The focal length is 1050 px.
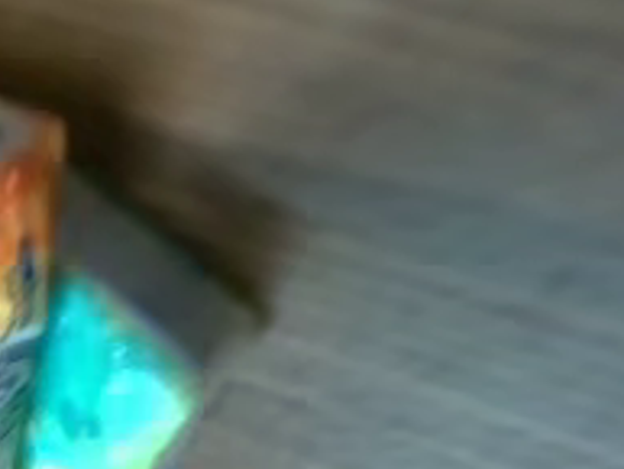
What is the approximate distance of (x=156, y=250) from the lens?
16.8 cm

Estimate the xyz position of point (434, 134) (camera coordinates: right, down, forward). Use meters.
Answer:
(0.016, -0.014, 0.150)

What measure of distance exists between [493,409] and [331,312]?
2.8cm

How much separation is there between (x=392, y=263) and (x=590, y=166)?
31 millimetres

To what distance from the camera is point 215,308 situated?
0.545 ft

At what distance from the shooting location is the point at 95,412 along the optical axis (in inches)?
6.23

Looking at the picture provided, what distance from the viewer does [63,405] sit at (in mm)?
160

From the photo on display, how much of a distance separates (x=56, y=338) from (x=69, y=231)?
0.017 metres

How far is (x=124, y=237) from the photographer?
165mm

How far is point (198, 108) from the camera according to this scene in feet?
0.527

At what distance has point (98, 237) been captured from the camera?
16.2 cm

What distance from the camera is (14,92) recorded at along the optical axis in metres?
0.171

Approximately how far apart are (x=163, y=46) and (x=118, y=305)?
0.040 m

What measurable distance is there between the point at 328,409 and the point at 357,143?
4.7cm

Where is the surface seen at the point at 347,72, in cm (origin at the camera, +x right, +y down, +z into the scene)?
(0.4, -2.3, 15.0)

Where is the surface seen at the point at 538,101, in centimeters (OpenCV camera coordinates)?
(2.8, -1.7, 14.4)

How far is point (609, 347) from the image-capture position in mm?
155

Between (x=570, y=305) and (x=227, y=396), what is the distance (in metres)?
0.060
